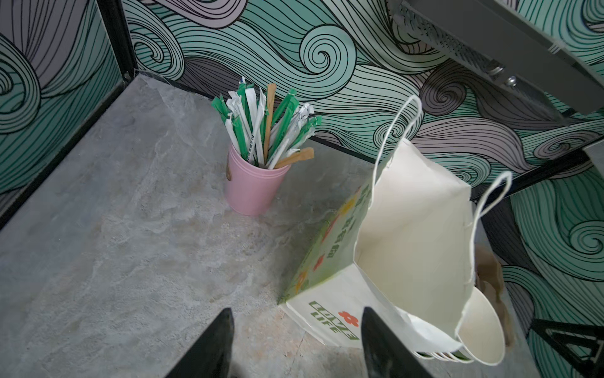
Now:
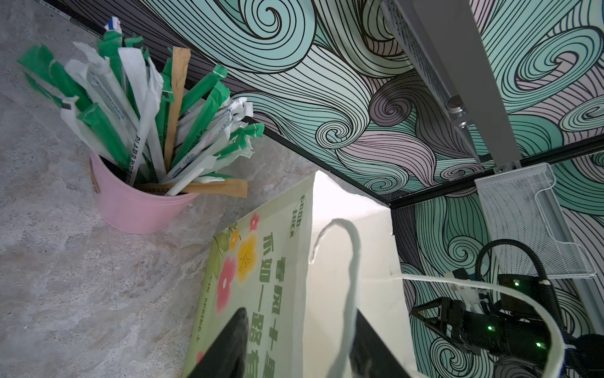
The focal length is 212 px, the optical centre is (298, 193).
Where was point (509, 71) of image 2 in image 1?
[572, 16]
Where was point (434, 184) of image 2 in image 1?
[529, 167]
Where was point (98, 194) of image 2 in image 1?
[230, 182]
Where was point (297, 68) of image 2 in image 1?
[347, 86]
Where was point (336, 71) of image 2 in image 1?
[380, 79]
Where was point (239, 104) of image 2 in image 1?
[305, 108]
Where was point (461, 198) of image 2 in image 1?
[574, 177]
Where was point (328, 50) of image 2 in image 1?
[370, 65]
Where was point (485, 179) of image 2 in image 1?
[598, 144]
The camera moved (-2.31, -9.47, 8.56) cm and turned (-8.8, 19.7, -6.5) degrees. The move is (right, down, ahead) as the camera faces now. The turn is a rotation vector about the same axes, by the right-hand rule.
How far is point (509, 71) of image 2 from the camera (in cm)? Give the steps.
Match in image 1: (572, 16)
Lens distortion: small, but non-square pixels can throw off triangulation
Estimated depth ≈ 40.6 cm
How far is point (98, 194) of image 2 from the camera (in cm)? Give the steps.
Match in image 1: (230, 182)
Lens distortion: small
Without the rotation = (230, 182) rotated by (8.8, -19.7, 6.5) degrees = (137, 129)
Shift in y = 129 − 194 = -65 px
Pixels from centre = 129 − 193 = -64 px
Depth = (focal length × move down − pixels from centre × move ahead) ÷ shift = (212 × (-9.47) − (-64) × 8.56) ÷ (-65) = (-2007.64 − (-547.84)) ÷ (-65) = -1459.8 ÷ (-65) = 22.5 cm
